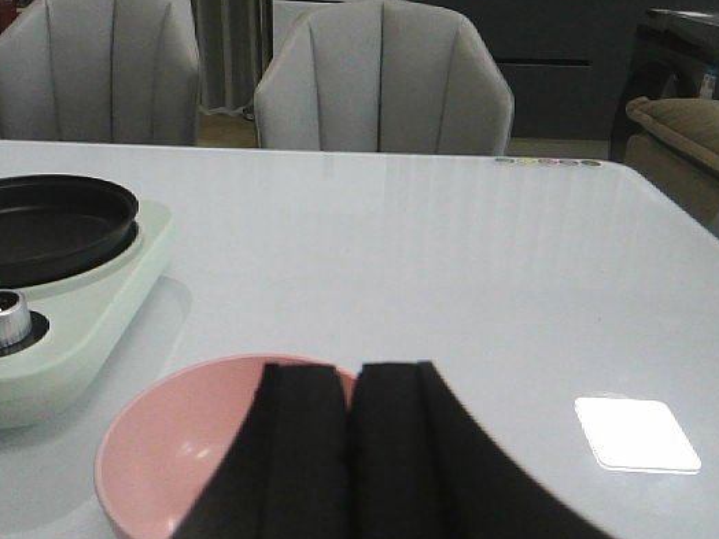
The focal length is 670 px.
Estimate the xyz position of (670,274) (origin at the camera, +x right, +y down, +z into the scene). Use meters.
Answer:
(0.278, 0.004, 0.621)

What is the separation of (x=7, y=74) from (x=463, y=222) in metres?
1.239

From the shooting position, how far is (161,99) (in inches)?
59.74

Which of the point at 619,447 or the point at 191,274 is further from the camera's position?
the point at 191,274

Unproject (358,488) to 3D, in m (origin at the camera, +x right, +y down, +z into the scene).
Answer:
(0.000, 0.027, 0.087)

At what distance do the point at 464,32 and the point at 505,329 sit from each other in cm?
91.8

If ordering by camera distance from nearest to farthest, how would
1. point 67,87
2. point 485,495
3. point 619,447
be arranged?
point 485,495
point 619,447
point 67,87

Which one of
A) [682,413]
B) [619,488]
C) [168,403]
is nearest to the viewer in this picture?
[168,403]

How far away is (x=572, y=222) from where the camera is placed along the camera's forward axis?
726mm

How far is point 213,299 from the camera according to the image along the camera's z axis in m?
0.540

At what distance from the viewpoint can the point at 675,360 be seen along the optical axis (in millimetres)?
496

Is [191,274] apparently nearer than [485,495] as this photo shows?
No

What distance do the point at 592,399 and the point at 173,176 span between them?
0.545 meters

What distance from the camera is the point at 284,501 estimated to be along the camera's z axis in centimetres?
8.0

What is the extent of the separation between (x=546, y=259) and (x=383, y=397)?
0.559m

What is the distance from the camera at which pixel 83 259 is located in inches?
17.50

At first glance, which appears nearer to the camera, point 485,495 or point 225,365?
point 485,495

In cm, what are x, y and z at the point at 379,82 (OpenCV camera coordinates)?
(4.0, -37.3, 133.4)

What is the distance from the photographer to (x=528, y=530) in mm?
74

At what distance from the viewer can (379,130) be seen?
1.352m

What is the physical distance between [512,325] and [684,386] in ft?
0.395

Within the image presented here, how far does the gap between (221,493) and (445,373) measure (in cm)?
39.4

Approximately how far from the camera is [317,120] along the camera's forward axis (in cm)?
130.5
